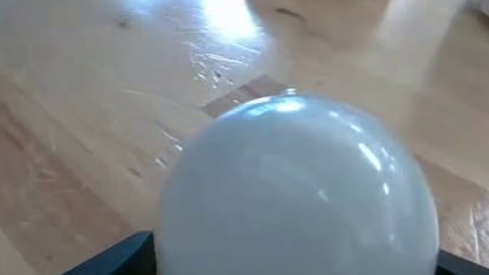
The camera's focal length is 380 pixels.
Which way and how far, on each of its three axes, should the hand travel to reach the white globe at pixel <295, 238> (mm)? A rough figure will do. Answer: right: 1 / up: 21 / back: 33
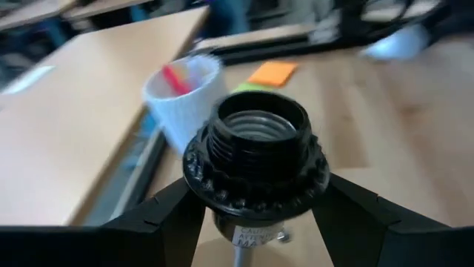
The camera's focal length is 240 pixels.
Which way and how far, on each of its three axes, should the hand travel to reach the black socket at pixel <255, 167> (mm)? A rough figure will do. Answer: left: 5 / up: 24 / back: 36
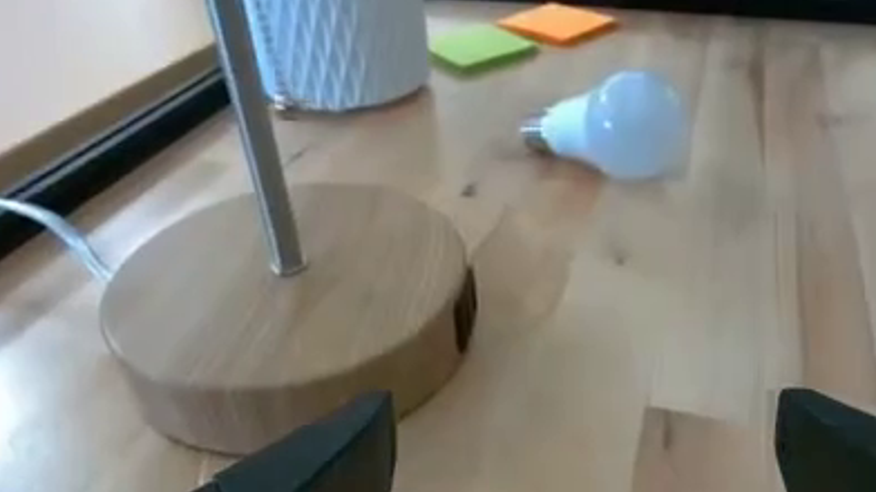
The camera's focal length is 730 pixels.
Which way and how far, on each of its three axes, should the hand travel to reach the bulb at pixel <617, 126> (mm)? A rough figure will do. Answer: right: 37 / up: 7 / forward: 314
